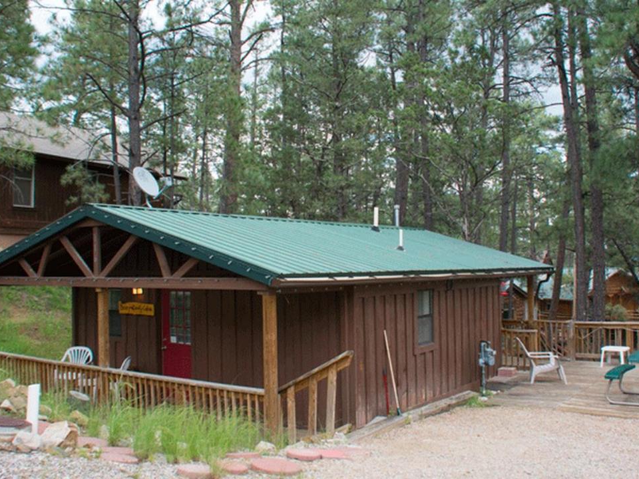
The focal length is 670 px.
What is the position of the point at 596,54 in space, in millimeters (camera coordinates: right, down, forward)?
(5838, -3904, 13840)

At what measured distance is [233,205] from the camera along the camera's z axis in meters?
20.9

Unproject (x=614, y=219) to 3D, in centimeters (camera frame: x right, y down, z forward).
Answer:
(967, -64, 2155)

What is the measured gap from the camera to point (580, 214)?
1821 centimetres

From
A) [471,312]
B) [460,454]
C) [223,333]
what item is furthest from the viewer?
[471,312]

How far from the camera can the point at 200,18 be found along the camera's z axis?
15787 millimetres

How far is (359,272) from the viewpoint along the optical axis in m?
8.02

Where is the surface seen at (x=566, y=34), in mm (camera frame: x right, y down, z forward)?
(7021, -5831, 18690)

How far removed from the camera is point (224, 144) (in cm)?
1820

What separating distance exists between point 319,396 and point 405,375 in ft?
4.61

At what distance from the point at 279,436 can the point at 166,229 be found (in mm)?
2779

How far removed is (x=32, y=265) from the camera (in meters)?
10.9

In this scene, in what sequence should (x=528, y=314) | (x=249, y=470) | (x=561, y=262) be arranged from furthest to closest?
(x=561, y=262), (x=528, y=314), (x=249, y=470)

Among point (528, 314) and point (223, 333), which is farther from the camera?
point (528, 314)

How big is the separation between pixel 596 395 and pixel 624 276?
1721 centimetres

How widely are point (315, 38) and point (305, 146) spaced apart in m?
3.69

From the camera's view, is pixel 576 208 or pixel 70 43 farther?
pixel 576 208

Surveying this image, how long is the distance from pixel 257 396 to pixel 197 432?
1.36 m

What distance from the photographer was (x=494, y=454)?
276 inches

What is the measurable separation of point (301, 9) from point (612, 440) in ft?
59.1

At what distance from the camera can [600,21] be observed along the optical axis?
49.1ft

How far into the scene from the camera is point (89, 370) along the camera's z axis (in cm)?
884
